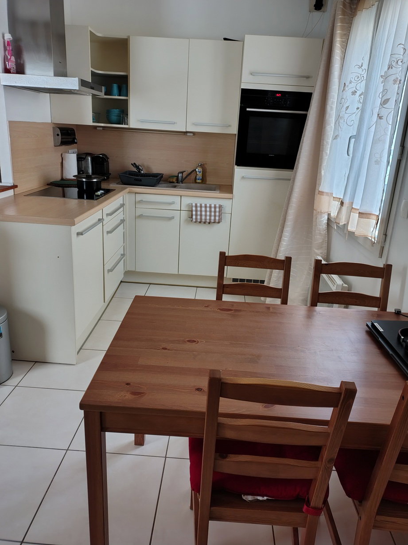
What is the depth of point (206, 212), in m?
3.44
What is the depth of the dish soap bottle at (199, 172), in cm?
393.2
